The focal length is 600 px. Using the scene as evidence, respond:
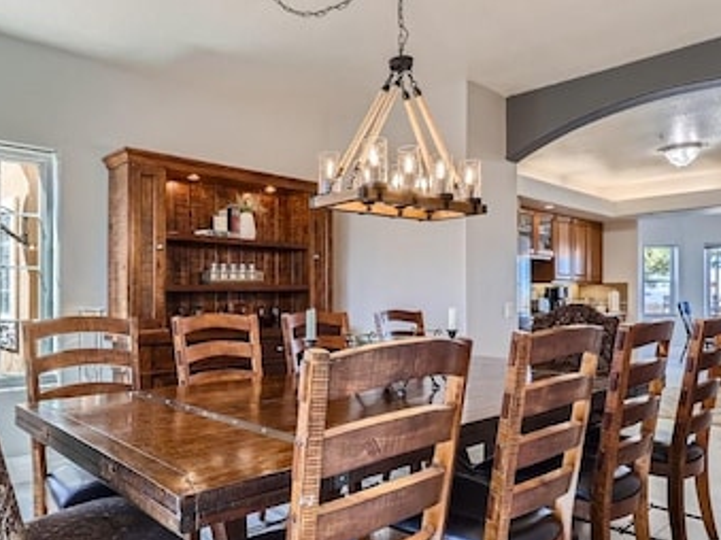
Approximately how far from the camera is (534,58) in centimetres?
435

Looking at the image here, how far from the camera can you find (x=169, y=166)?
3.91 metres

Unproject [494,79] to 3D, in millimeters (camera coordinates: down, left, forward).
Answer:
(-1379, -930, 4709)

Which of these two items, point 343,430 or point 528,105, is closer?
point 343,430

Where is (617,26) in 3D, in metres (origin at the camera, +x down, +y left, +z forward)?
(-1.42, -1.46, 3.92)

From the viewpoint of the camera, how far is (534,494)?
69.0 inches

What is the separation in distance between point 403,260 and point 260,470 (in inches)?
148

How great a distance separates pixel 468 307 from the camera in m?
4.65

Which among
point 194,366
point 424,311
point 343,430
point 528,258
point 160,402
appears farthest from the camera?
point 528,258

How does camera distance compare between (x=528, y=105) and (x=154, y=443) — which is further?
(x=528, y=105)

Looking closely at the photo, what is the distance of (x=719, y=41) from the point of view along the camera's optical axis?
4178 millimetres

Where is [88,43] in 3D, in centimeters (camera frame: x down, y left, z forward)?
(-142, 172, 362)

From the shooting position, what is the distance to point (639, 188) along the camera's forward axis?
9.04 meters

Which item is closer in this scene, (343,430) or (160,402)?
(343,430)

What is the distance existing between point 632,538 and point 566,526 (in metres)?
1.45

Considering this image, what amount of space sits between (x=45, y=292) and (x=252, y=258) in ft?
5.63

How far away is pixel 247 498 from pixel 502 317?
3.92m

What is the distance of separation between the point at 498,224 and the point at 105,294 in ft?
9.80

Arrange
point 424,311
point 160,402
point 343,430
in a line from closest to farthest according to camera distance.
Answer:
point 343,430
point 160,402
point 424,311

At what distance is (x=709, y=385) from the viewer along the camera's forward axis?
9.19 ft

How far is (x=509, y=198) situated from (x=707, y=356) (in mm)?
2420

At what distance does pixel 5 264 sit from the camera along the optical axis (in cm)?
348

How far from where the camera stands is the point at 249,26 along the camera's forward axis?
11.7 ft
